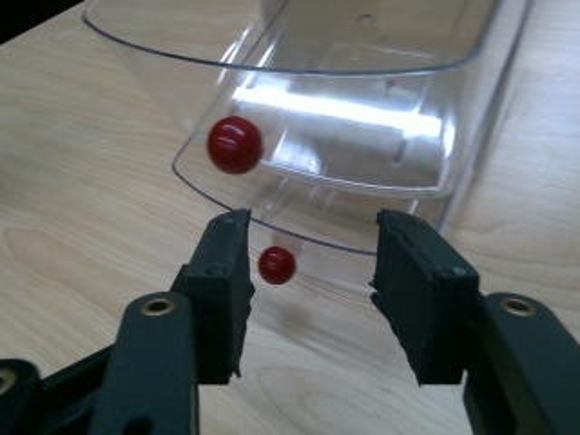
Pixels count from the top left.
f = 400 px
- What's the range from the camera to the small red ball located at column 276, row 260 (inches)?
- roughly 7 inches
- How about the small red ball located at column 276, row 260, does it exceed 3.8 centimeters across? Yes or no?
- no
